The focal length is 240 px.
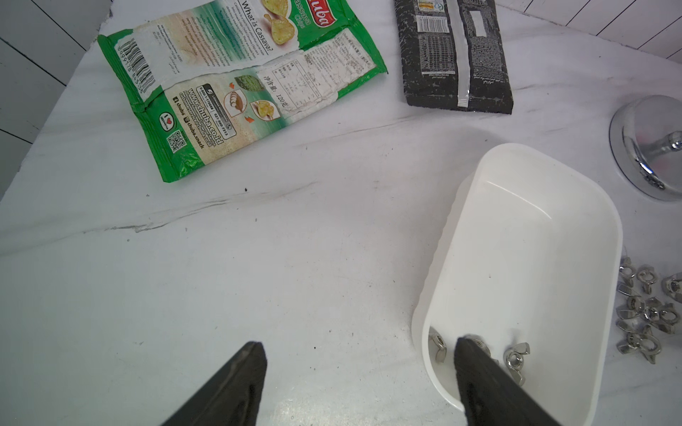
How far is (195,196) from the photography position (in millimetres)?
259

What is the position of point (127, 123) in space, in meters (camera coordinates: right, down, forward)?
(-0.245, -0.093, 0.266)

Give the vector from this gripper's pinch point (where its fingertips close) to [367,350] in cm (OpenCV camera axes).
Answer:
(2.1, 8.4, 15.5)

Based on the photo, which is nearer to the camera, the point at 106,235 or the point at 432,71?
the point at 106,235

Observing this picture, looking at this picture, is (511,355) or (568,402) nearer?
(568,402)

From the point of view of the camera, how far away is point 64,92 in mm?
264

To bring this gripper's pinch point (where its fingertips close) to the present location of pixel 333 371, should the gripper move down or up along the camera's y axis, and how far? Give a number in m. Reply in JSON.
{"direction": "down", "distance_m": 0.101}

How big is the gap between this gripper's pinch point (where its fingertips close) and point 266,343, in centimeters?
18.1

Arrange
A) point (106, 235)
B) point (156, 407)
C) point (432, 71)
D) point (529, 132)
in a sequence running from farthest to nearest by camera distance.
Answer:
point (529, 132) → point (432, 71) → point (106, 235) → point (156, 407)

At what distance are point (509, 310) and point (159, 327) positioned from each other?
374mm

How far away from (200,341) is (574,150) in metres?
0.509

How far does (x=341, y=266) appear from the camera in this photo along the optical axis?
0.264m

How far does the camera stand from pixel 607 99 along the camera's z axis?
13.98 inches

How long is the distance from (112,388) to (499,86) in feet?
1.737

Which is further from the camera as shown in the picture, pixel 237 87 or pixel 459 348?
pixel 237 87

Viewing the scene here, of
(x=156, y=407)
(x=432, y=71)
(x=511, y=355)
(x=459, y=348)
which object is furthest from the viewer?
(x=432, y=71)

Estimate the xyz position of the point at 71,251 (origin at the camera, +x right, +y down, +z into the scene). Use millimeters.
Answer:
(-274, 36, 236)

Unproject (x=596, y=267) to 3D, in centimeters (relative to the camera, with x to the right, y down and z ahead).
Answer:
(26.3, 5.4, 25.1)

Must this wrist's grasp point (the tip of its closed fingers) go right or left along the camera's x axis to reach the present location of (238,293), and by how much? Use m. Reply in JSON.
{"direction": "left", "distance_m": 0.112}

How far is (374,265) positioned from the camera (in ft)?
0.879

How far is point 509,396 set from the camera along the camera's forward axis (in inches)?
2.49

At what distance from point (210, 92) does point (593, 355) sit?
1.501 feet

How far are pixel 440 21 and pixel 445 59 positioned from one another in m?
0.055

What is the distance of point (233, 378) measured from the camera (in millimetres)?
75

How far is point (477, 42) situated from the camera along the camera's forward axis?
0.320 m

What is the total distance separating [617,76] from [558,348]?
0.399 meters

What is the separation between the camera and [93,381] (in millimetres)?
218
